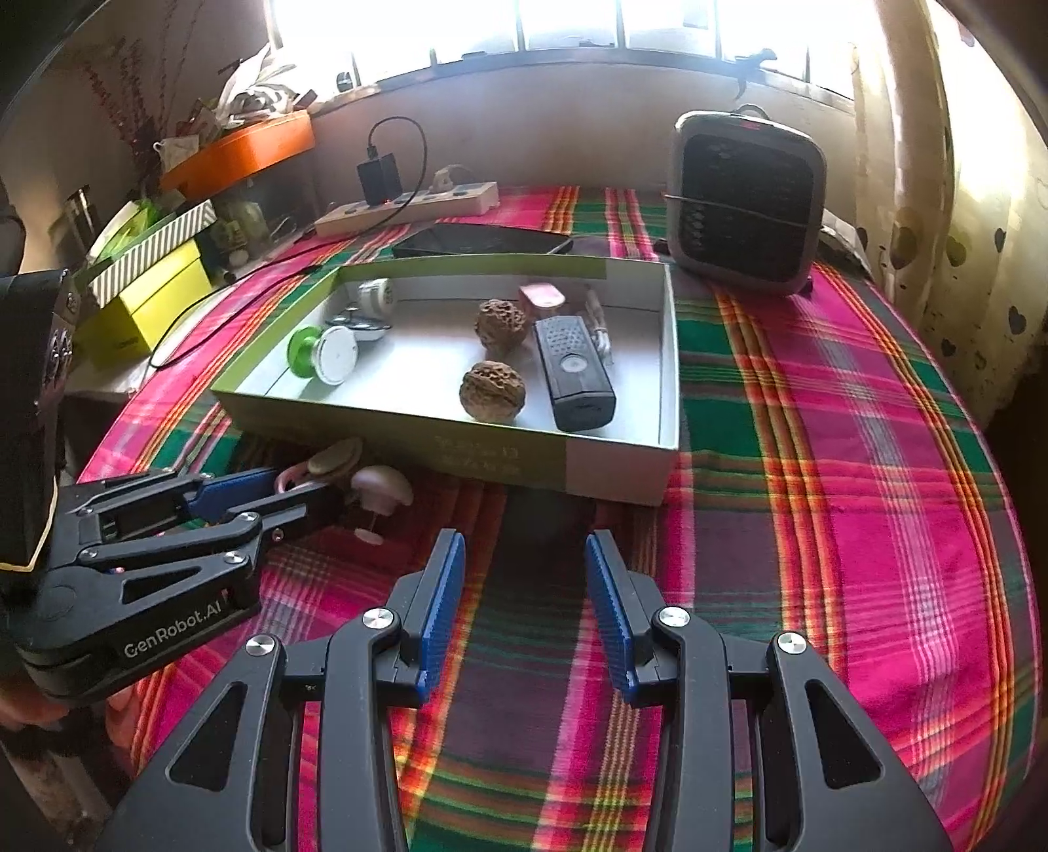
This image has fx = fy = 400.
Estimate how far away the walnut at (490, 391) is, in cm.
17.8
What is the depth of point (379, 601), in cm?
13.9
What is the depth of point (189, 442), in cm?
21.6
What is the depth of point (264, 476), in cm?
15.6
